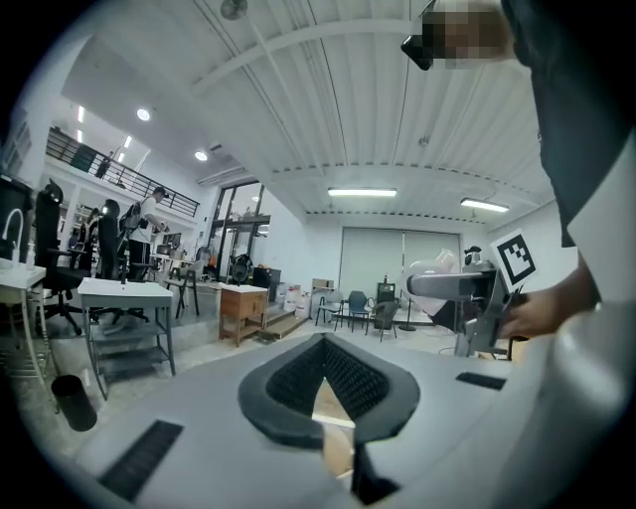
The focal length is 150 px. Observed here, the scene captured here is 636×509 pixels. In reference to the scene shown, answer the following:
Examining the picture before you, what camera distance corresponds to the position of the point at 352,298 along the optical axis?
3193 mm

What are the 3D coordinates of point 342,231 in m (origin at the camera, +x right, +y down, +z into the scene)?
(0.642, -0.681, 4.184)

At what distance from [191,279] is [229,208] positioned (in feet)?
17.174

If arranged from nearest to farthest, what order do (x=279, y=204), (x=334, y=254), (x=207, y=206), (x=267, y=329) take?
(x=267, y=329), (x=334, y=254), (x=279, y=204), (x=207, y=206)

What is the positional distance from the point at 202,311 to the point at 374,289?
148.39 inches

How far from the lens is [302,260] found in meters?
4.236

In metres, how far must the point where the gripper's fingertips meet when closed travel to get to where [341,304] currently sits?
3.102

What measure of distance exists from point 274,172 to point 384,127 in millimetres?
1983

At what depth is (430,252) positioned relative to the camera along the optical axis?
11.659ft

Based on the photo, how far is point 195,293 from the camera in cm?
164.3

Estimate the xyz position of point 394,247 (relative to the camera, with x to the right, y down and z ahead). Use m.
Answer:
(2.021, -0.220, 3.830)

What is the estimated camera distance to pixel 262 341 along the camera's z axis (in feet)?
6.349

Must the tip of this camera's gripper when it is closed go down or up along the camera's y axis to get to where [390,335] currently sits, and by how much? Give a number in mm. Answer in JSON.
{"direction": "down", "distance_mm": 1537}

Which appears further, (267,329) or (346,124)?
(267,329)

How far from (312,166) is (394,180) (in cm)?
145.8

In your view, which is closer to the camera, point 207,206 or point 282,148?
point 282,148

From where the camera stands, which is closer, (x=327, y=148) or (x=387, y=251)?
(x=327, y=148)

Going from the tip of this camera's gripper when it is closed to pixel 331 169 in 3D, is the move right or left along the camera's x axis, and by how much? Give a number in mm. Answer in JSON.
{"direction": "right", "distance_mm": 188}

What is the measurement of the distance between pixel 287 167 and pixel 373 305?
369.3 centimetres

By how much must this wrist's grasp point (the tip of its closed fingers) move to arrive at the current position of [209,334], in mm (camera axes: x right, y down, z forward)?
(-1445, 982, 1446)

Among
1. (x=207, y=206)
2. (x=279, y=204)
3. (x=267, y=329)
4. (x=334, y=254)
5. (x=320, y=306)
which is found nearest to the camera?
(x=267, y=329)

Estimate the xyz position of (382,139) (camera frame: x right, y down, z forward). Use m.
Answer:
(0.818, -1.517, 1.597)

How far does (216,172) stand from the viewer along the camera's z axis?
5.521m

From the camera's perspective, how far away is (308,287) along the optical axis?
4074 mm

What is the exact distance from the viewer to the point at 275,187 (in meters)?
2.745

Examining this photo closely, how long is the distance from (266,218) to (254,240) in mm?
901

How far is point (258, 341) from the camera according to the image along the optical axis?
1910mm
